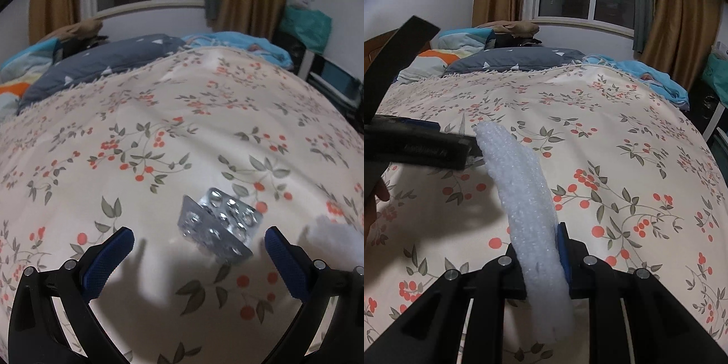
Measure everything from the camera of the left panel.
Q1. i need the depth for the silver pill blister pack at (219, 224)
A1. 9.8 centimeters

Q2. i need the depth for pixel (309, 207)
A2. 13.9 centimeters

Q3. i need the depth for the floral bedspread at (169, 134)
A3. 20.2 centimeters

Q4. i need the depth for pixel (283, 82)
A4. 34.5 centimeters

